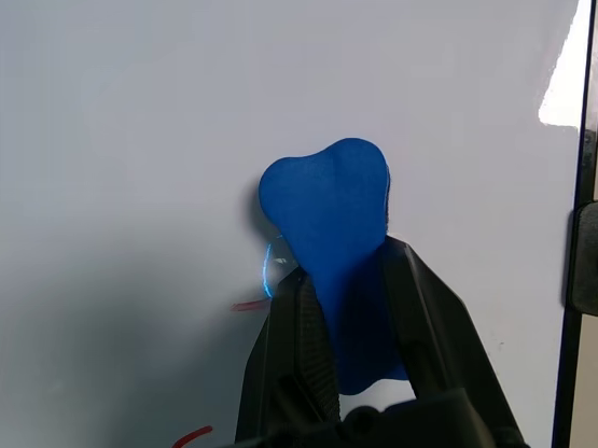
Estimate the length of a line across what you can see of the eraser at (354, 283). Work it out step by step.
Actual size ≈ 7.3 cm
Opposite edges: (313, 154), (385, 377)
Size in the image = √((385 - 313)² + (377 - 154)²) = 234 px
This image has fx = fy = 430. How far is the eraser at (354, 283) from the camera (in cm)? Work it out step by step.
Distance from the camera = focal length · actual size / size in the image = 430 · 7.3 / 234 = 13.4 cm
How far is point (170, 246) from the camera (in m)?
0.16
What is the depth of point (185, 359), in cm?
16.6
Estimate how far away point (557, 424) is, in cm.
18.6
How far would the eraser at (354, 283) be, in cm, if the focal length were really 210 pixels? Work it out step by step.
Distance from the camera = focal length · actual size / size in the image = 210 · 7.3 / 234 = 6.6 cm
